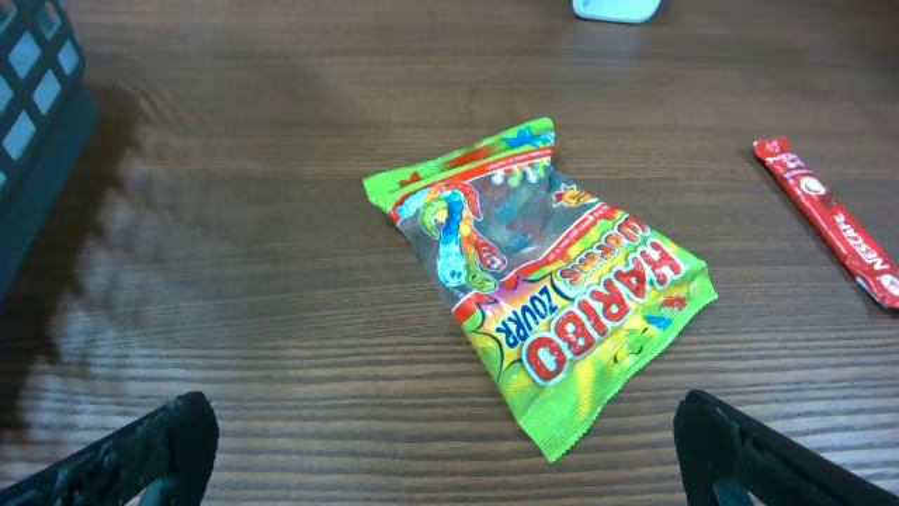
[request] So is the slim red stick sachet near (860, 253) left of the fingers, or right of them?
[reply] Right.
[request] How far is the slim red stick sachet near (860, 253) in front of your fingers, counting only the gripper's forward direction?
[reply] 20.4 centimeters.
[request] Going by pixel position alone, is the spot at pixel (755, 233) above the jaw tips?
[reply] Yes.
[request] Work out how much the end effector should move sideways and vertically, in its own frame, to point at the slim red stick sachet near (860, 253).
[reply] Right: 27.7 centimeters and down: 6.2 centimeters.
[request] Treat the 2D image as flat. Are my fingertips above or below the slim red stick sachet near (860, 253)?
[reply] Below.
